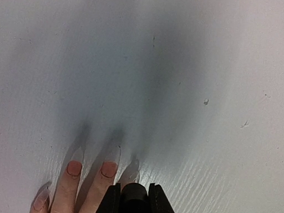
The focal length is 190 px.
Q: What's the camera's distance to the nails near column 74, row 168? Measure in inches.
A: approx. 4.8 in
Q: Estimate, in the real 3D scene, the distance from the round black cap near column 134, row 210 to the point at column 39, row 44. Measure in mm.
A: approx. 132 mm
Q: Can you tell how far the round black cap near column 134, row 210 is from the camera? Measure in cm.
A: approx. 7.0 cm
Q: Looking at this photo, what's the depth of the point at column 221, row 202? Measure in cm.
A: approx. 15.1 cm
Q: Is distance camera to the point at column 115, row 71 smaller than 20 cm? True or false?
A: true
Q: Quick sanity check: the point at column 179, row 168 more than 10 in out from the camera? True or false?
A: false
